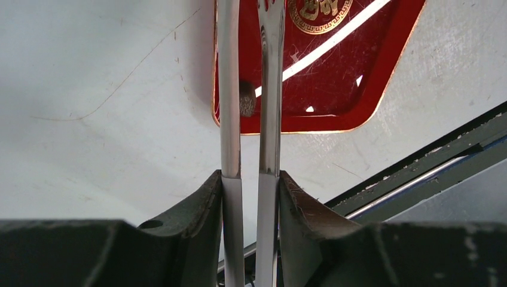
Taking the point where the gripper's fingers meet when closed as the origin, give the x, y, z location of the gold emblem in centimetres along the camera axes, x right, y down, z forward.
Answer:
(5.4, -12.4, 6.1)
